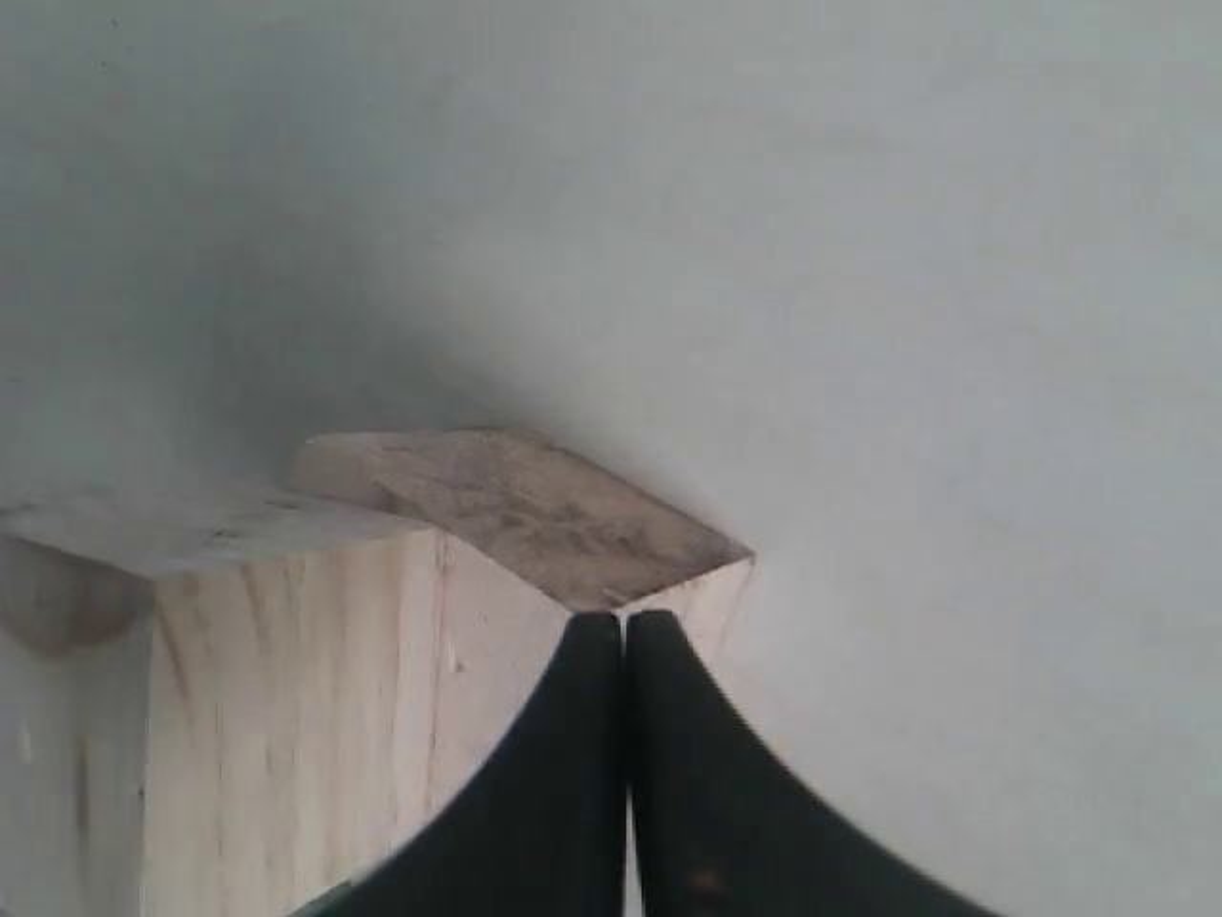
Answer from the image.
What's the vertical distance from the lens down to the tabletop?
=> 22.1 centimeters
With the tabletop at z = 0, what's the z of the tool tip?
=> 11.7 centimeters
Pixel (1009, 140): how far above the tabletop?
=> 0.0 centimeters
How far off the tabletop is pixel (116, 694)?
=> 14.2 centimeters
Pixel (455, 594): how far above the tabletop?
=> 7.9 centimeters
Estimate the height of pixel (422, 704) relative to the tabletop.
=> 8.4 centimeters
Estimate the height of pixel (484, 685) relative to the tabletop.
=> 7.9 centimeters
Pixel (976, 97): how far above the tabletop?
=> 0.0 centimeters
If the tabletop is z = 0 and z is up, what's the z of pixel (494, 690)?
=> 8.0 centimeters
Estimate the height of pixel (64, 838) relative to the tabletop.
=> 14.1 centimeters
